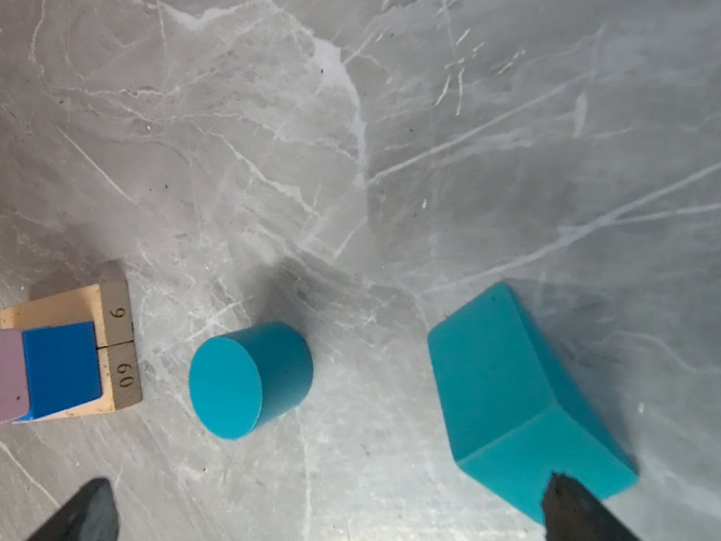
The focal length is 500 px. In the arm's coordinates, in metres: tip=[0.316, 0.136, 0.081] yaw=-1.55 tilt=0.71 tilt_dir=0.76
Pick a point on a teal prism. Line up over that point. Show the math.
Teal prism: pixel (511, 390)
Spot straight below the gripper: (434, 402)
Gap right in the picture ≈ 0.026 m
Gap up in the picture ≈ 0.012 m
Picture right, in the arm's axes = (cos(yaw), sin(yaw)) = (cos(-1.55), sin(-1.55)) = (0.021, -1.000)
Picture up, in the arm's axes = (-sin(yaw), cos(yaw)) = (1.000, 0.021)
Move = gap right × picture right + gap up × picture up = 0.026 × (0.021, -1.000) + 0.012 × (1.000, 0.021) = (0.013, -0.026) m
Target = tip + move = (0.316, 0.136) + (0.013, -0.026) = (0.329, 0.110) m
Length of the move = √(0.013² + (-0.026)²) = 0.029 m
Lined up to begin with (within 0.02 m)? 0.029 ≥ 0.02, so no
